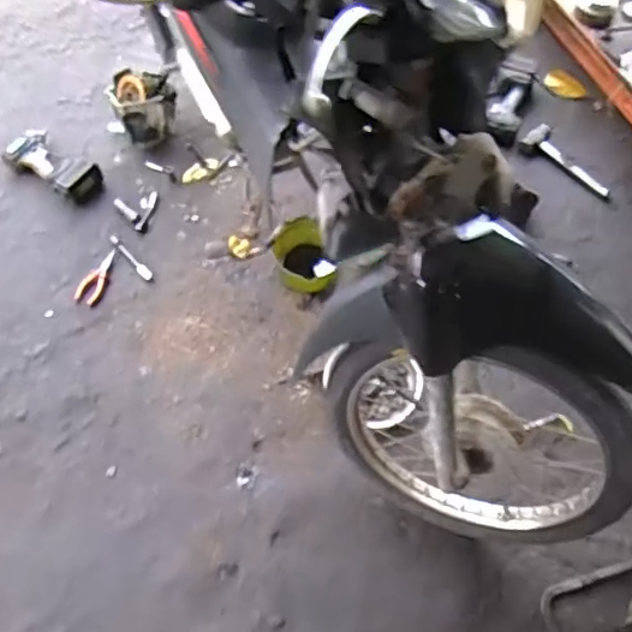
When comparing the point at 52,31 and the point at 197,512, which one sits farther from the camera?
the point at 52,31

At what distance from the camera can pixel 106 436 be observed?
56.82 inches

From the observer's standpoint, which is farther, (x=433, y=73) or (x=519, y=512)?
(x=519, y=512)

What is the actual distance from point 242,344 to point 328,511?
434 millimetres

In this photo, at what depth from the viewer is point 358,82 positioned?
2.557ft

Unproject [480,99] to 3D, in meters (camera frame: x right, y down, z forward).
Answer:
(0.202, -0.267, 0.828)

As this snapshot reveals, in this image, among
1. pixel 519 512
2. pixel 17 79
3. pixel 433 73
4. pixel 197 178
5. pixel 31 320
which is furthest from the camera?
pixel 17 79

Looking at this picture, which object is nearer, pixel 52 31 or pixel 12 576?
pixel 12 576

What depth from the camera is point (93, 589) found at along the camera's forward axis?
4.314 ft

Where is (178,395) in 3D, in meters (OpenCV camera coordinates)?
(-0.307, 0.179, 1.504)

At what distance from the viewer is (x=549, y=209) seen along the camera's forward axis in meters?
1.746

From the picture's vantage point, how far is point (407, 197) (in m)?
0.778

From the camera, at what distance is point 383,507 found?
134.4 centimetres

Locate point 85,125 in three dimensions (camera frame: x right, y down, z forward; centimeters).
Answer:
(-63.7, -52.8, 186.5)

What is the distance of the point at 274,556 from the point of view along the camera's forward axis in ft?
4.368

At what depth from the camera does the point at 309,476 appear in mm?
1391

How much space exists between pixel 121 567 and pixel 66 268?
2.349 ft

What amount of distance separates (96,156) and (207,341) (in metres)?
0.630

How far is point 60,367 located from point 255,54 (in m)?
0.824

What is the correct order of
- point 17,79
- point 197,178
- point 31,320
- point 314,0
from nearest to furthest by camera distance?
point 314,0 < point 31,320 < point 197,178 < point 17,79

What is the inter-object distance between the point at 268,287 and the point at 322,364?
23.6cm

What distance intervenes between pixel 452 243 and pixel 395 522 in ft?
2.299

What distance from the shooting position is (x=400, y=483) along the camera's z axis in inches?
52.25
